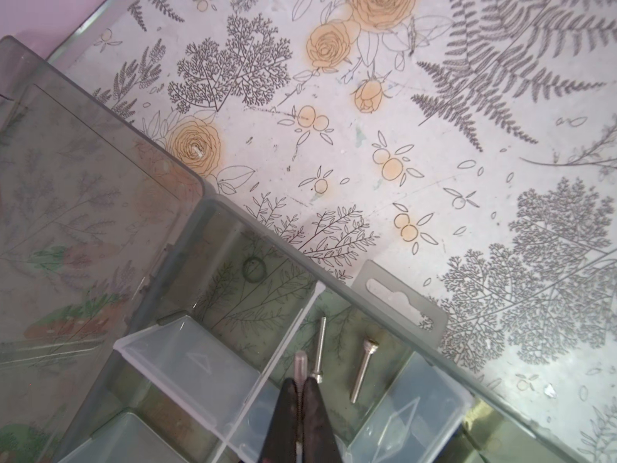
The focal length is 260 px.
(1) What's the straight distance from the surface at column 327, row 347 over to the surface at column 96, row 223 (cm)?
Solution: 17.2
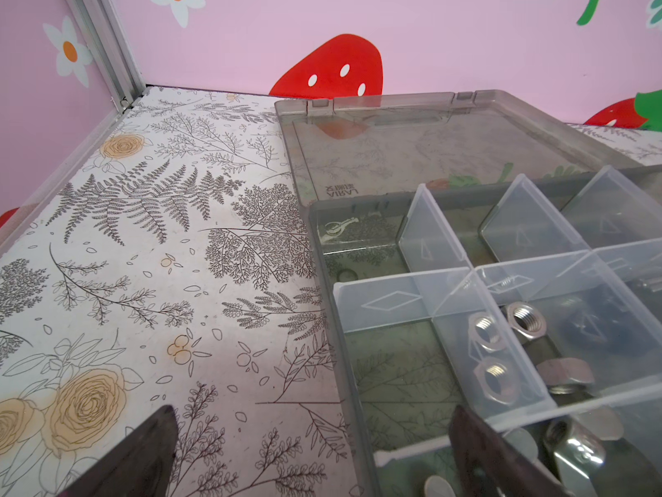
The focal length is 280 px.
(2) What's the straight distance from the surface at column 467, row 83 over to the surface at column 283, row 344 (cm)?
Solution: 37.4
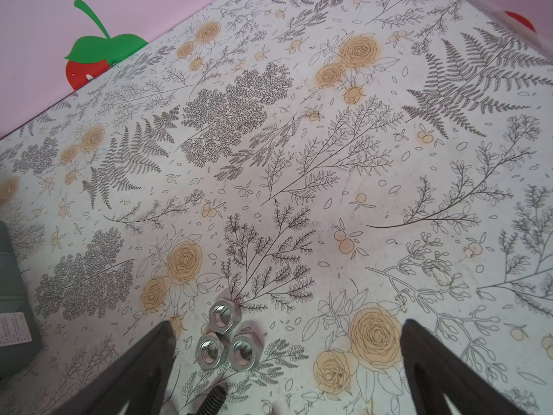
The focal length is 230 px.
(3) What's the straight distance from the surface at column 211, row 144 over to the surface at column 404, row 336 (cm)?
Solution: 25.3
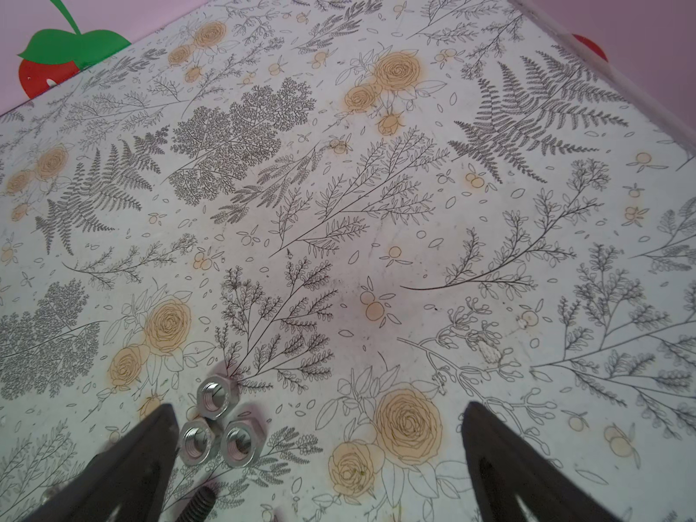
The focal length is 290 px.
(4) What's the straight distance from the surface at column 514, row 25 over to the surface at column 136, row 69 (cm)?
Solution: 39.6
